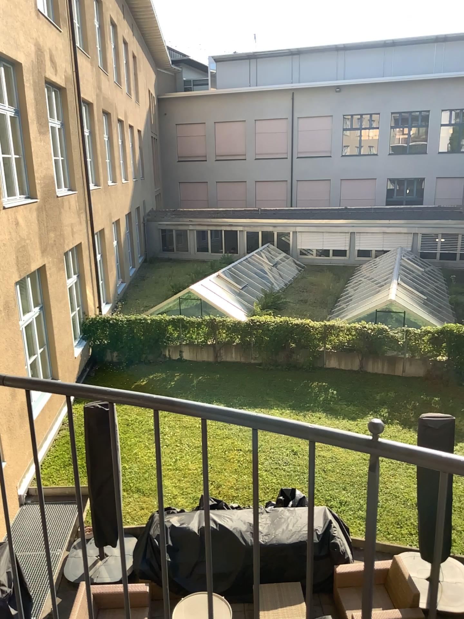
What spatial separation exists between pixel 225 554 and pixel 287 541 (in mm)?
167

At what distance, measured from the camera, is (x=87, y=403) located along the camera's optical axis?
1293 millimetres

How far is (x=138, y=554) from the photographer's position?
4.35ft

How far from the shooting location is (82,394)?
4.22ft

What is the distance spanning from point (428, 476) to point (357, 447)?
14 centimetres

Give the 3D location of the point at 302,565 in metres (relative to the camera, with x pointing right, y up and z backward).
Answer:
(0.15, -0.57, -1.14)

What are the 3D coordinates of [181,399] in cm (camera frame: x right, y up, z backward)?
(-12, -22, -121)

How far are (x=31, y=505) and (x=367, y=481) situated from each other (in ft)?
3.25

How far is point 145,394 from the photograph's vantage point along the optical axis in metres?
1.28

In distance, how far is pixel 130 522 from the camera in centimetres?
135

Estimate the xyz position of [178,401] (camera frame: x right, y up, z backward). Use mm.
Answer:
(-124, -215, -1178)

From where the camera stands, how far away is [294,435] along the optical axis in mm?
1064

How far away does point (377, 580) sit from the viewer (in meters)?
1.06

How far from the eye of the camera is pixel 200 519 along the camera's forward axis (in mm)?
1250

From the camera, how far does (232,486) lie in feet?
4.00

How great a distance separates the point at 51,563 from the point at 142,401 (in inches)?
24.1
